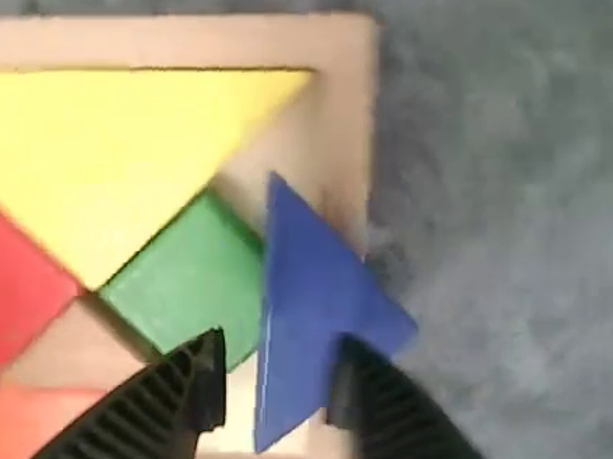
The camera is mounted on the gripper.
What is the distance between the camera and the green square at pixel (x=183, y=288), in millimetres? 149
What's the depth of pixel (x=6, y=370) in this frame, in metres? 0.153
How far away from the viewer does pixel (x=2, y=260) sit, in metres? 0.144
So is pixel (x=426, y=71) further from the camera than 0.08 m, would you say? yes
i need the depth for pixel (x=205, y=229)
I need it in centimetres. 14.3
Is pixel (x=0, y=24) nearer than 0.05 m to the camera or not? no
